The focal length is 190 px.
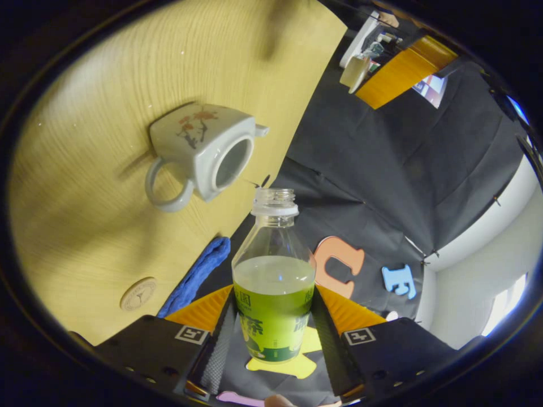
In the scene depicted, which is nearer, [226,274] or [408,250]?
[226,274]

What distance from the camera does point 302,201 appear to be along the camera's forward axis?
0.798 meters

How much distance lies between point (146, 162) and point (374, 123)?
1117mm

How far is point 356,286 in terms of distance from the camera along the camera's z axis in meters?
0.659

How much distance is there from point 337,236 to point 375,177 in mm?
399

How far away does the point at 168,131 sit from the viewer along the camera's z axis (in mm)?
140

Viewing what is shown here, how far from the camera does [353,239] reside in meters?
0.789

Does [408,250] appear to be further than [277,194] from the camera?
Yes

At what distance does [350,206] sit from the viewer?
888mm

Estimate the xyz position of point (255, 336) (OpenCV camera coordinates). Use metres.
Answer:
(-0.014, 0.116, 0.103)

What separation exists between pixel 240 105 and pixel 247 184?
29.0 centimetres

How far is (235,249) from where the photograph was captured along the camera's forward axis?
59.8cm

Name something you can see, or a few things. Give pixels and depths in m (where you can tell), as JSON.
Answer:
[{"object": "round coaster", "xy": [138, 294], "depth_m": 0.231}, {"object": "water bottle", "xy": [274, 282]}]

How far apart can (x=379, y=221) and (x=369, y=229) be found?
0.390 ft

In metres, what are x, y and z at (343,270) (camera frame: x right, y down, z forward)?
(0.305, 0.325, 0.681)

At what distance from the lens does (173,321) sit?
0.209 feet

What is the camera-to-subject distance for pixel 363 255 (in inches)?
29.99

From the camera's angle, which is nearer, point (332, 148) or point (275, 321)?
point (275, 321)
